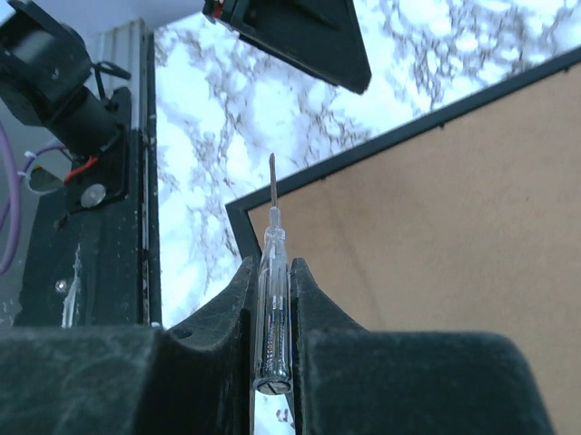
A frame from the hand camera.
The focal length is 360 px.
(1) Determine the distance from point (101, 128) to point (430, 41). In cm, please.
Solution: Somewhere around 38.2 cm.
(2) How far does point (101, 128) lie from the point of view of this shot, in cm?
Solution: Maybe 39.9 cm.
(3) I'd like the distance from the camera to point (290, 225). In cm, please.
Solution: It's about 29.7 cm away.
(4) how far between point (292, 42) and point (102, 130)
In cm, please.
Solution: It's about 30.8 cm.
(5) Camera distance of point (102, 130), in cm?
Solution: 40.0 cm.
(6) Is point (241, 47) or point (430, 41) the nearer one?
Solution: That's point (430, 41).
